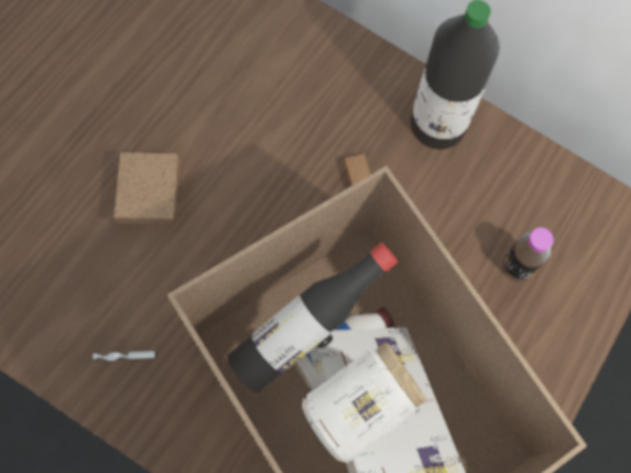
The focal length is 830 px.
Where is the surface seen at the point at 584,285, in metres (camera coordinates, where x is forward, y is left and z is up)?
(1.202, -0.397, -0.072)

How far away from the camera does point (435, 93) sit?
112.1cm

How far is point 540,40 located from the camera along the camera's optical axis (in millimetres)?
1266

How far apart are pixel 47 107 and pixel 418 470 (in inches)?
29.64

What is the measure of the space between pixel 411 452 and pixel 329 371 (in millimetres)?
139

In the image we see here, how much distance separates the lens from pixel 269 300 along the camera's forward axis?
3.883ft

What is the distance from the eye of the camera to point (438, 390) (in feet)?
3.764

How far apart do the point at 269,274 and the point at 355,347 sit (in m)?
0.150

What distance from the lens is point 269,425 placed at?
3.706ft

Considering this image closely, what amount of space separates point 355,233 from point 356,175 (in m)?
0.093

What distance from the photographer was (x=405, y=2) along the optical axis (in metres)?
1.401

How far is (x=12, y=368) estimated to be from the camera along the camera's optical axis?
3.779 feet

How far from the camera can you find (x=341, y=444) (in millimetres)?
915

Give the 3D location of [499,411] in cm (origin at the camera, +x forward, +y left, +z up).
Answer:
(112.9, -25.2, -24.0)

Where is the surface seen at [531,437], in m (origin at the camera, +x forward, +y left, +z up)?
(1.062, -0.279, -0.259)

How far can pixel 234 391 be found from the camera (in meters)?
1.143
